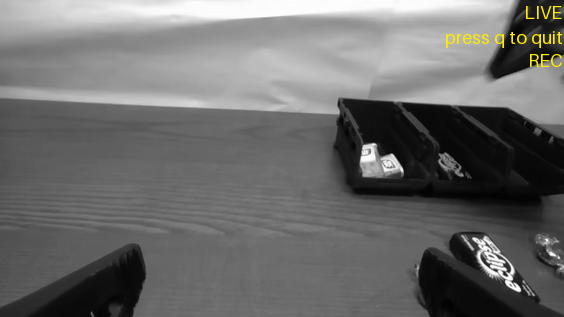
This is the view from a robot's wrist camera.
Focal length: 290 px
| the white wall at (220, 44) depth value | 54.0 cm |
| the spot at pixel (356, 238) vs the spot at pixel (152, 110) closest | the spot at pixel (356, 238) |
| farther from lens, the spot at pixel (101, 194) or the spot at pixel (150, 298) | the spot at pixel (101, 194) |
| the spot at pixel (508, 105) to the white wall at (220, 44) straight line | 62.2 cm |
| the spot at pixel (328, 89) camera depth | 58.4 cm |
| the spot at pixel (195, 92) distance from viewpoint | 59.1 cm |
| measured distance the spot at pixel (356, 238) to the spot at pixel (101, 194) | 32.3 cm |
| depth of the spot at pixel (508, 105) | 61.5 cm |
